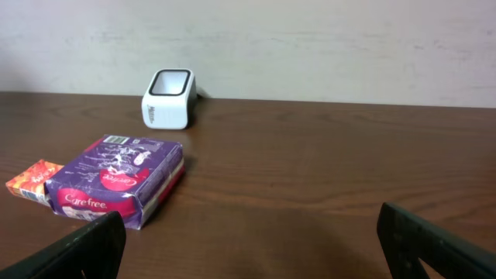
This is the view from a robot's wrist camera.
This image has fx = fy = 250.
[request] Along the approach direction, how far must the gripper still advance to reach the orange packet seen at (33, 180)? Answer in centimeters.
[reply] 19.1 centimeters
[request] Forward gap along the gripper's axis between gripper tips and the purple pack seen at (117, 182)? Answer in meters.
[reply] 0.157 meters
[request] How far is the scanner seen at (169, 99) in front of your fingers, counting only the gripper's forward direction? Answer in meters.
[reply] 0.376 meters
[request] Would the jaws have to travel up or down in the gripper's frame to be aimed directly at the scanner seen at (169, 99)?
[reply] down
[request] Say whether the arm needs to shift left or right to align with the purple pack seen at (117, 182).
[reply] left
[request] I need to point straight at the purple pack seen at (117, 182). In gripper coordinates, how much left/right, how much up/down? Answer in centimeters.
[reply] left by 14.2 centimeters; down by 8.7 centimeters
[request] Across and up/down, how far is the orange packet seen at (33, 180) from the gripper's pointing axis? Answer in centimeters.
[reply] left by 27.0 centimeters; down by 10.8 centimeters
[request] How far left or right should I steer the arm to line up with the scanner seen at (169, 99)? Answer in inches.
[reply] left by 5.6 inches
